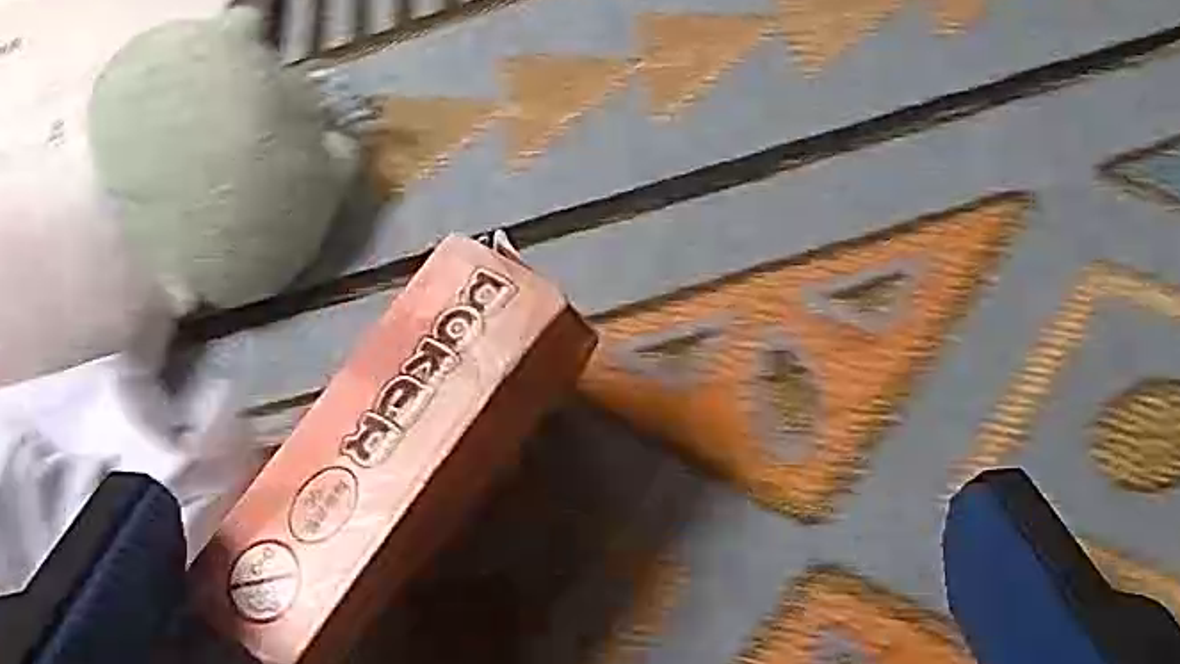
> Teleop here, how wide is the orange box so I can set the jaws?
Maybe 2.3 cm.
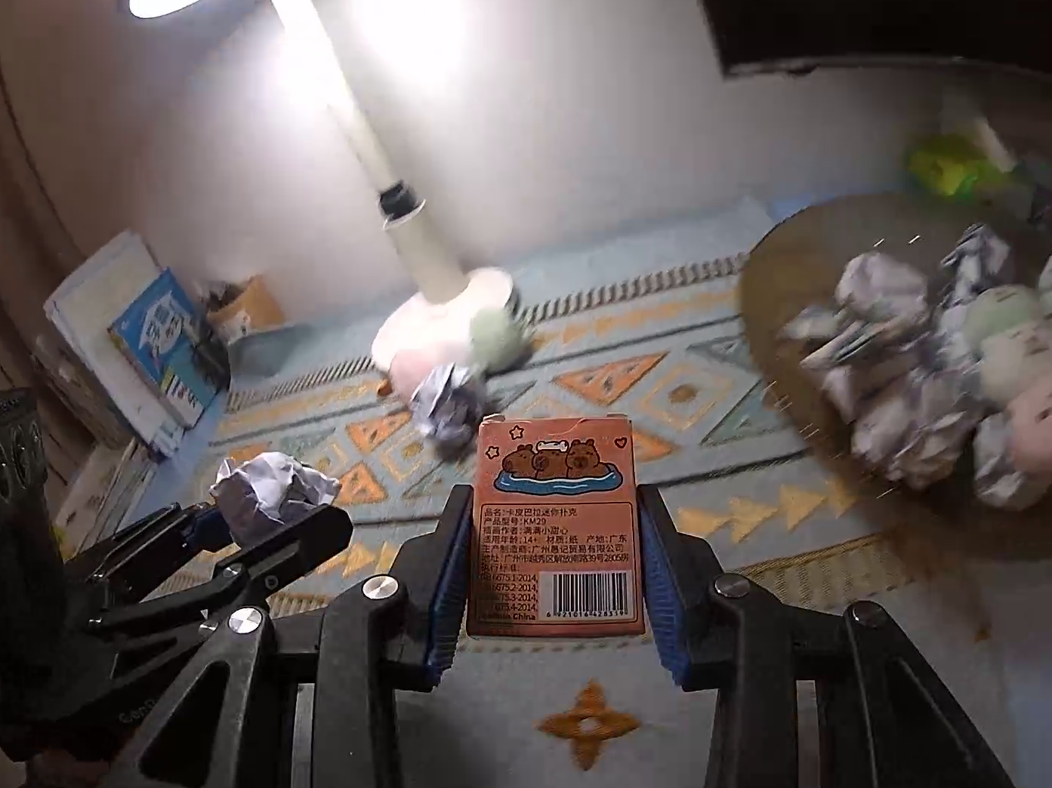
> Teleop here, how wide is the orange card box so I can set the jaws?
Maybe 3.9 cm.
